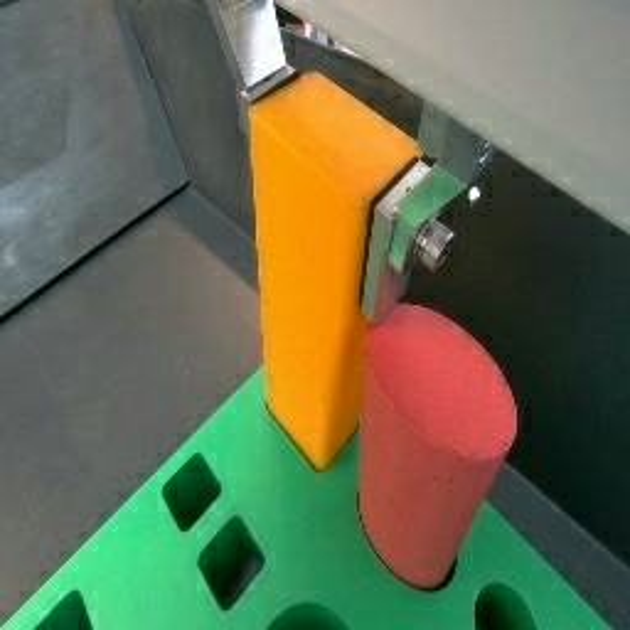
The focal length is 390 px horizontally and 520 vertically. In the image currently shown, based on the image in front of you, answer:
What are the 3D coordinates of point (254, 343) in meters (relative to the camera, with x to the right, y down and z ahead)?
(-0.045, 0.018, 0.328)

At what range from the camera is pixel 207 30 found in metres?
0.357

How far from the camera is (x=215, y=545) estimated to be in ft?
0.678

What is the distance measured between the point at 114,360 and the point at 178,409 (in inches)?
3.03

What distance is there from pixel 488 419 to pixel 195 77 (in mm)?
380

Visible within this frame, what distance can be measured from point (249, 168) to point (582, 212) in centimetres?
27.1

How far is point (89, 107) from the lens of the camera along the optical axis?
41.5cm

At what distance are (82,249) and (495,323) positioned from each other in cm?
39.0

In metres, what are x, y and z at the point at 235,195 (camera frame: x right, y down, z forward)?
(-0.075, -0.093, 0.397)

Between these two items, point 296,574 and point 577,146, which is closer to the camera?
point 577,146

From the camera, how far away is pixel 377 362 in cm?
12.9

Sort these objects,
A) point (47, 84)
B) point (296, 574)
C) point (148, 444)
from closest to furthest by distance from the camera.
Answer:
point (296, 574), point (148, 444), point (47, 84)

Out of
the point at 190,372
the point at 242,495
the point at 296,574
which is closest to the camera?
the point at 296,574

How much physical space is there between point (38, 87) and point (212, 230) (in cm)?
21.1

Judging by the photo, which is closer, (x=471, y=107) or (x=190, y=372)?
(x=471, y=107)

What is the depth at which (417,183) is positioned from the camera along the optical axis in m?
0.108

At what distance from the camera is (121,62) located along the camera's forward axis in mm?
435

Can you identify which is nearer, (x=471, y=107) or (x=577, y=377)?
(x=471, y=107)

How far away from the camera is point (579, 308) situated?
0.206 meters

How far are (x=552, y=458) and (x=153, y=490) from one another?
0.241m

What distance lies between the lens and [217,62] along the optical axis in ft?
1.181

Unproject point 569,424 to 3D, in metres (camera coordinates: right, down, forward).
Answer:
(0.155, 0.049, 0.225)

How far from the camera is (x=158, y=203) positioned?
43.7 centimetres
